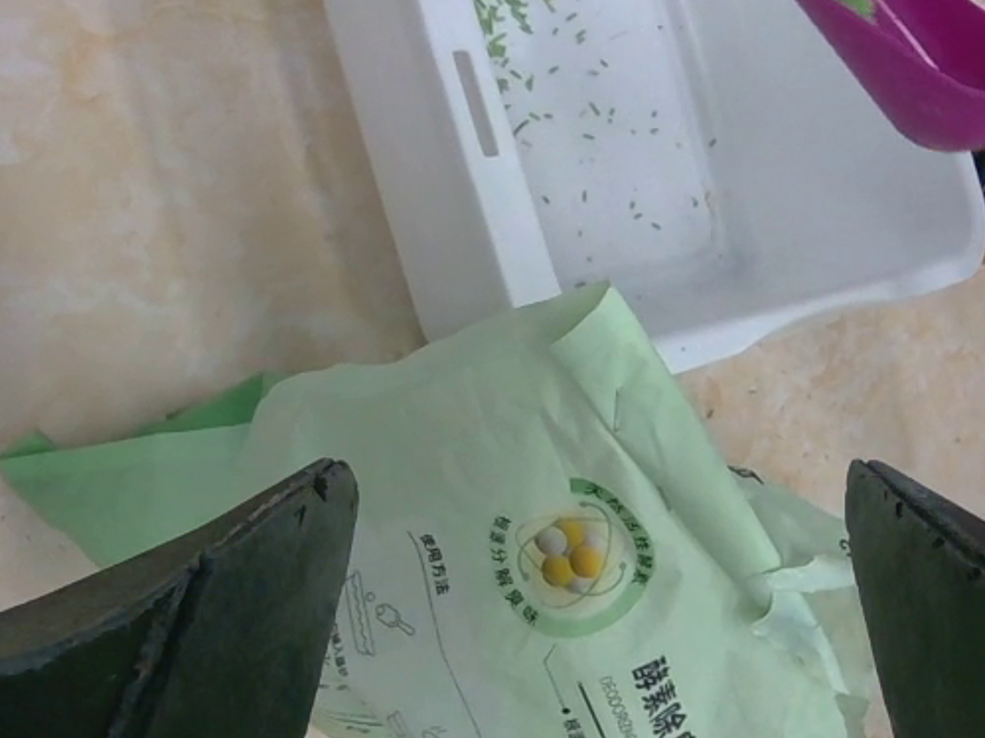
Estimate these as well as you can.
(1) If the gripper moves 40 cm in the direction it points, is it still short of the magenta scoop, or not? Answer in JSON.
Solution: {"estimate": false}
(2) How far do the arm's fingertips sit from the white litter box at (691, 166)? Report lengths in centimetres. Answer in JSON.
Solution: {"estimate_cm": 43.4}
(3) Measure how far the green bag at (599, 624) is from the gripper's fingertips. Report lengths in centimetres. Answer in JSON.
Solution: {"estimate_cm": 10.4}
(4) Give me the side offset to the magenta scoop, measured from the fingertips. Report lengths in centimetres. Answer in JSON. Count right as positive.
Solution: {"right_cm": 13.5}
